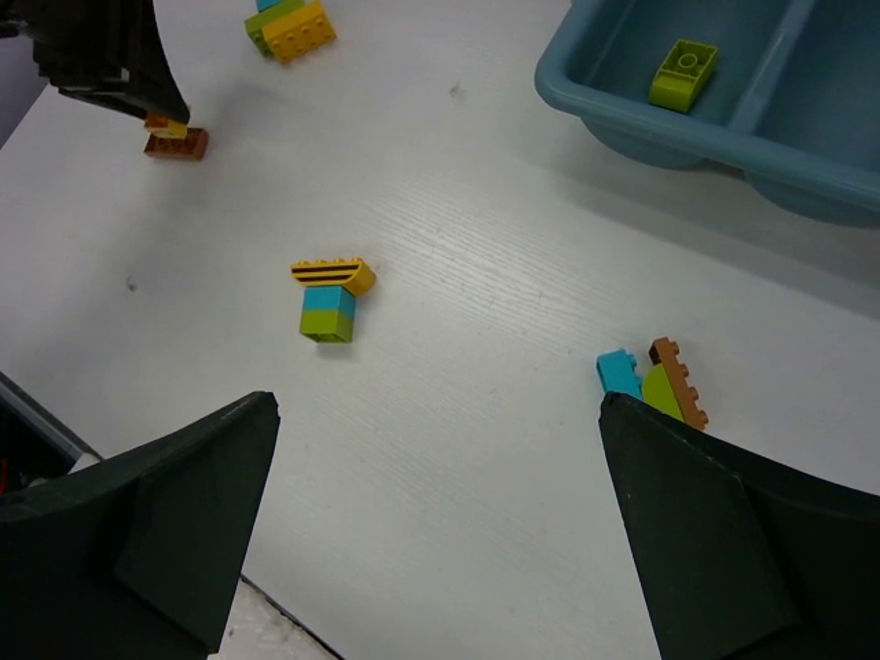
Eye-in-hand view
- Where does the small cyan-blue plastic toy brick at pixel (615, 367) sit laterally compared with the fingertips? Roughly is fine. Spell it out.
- Right twelve centimetres.
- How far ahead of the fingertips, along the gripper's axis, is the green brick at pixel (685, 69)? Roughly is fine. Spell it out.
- Thirty-four centimetres.
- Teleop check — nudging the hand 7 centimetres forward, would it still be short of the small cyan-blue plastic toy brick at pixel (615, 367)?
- Yep.
